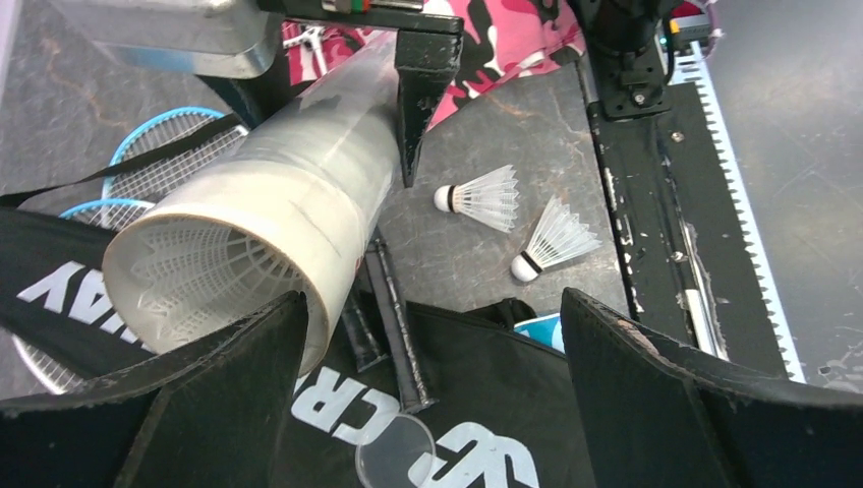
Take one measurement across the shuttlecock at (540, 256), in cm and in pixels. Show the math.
Real span ≈ 7.7 cm
Opposite edges: (518, 279), (578, 219)
Span in pixels = √((578 − 518)² + (279 − 219)²) = 85 px
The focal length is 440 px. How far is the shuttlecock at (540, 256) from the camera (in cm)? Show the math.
Distance = focal length × real span ÷ span in pixels = 440 × 7.7 ÷ 85 = 39.9 cm
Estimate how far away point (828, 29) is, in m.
0.464
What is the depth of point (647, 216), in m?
0.431
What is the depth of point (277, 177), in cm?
13.4
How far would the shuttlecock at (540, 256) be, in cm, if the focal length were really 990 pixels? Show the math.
Distance = focal length × real span ÷ span in pixels = 990 × 7.7 ÷ 85 = 89.7 cm
